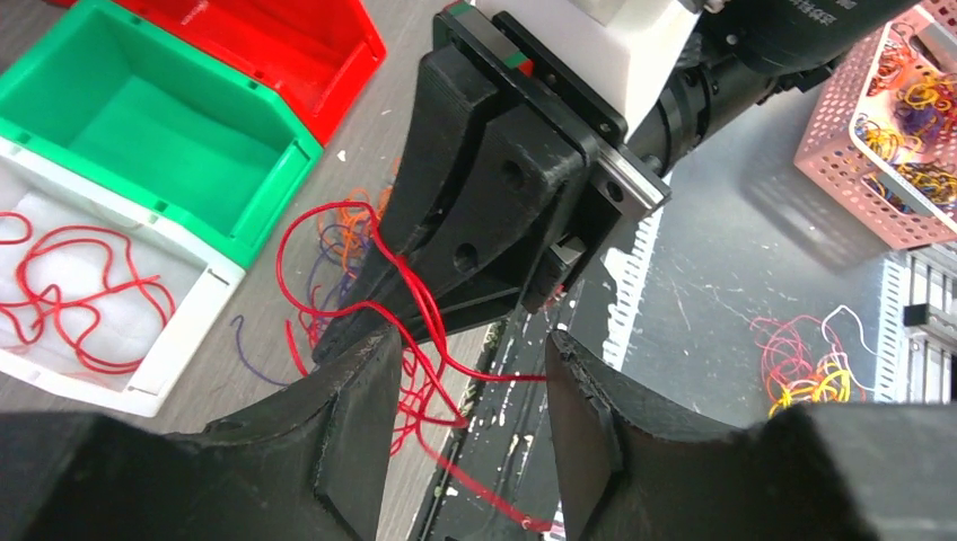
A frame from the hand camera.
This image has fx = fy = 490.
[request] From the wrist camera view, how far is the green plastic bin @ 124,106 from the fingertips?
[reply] 0.414 m
